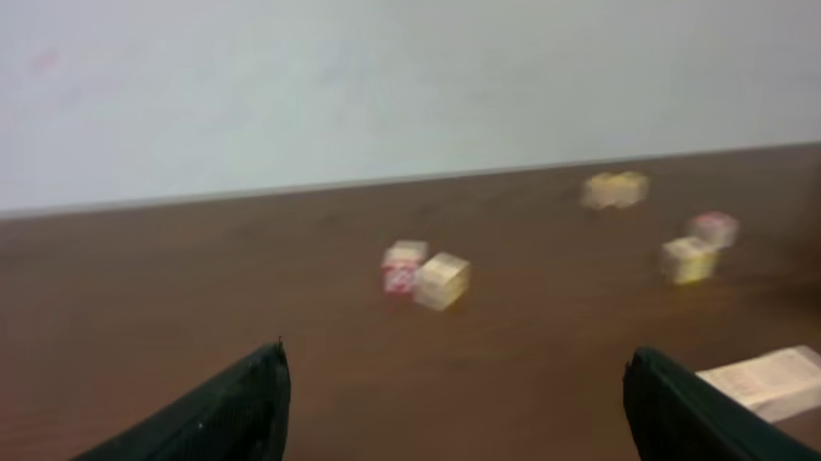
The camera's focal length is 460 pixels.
The end effector points straight at the block at (783, 383) after shifting 21.6 centimetres right and 16.8 centimetres down.
Distance from the claw tips to the red-faced cube at (406, 255) is estimated at 32.8 centimetres.
The range from the camera to the block at (783, 383) is 30.4 centimetres.
